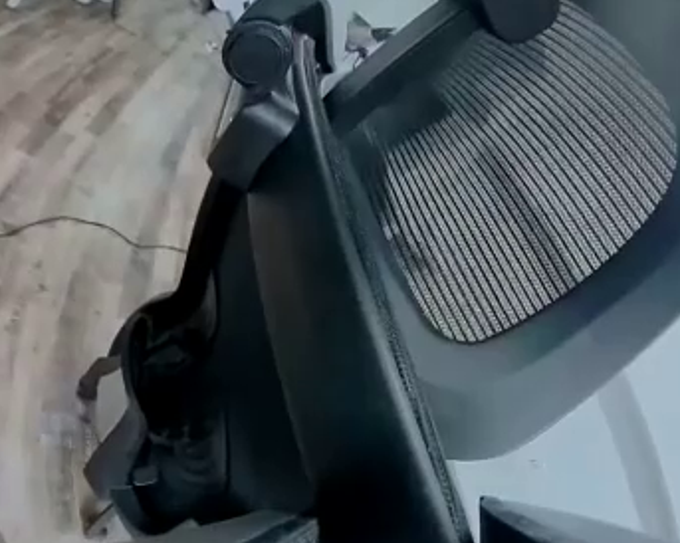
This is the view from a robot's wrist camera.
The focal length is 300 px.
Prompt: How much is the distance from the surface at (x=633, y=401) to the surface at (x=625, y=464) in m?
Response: About 0.313 m.

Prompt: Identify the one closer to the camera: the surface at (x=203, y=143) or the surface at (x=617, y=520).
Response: That's the surface at (x=617, y=520).

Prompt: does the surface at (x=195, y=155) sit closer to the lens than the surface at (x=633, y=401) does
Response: No.

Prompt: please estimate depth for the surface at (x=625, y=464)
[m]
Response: It's about 0.770 m away.

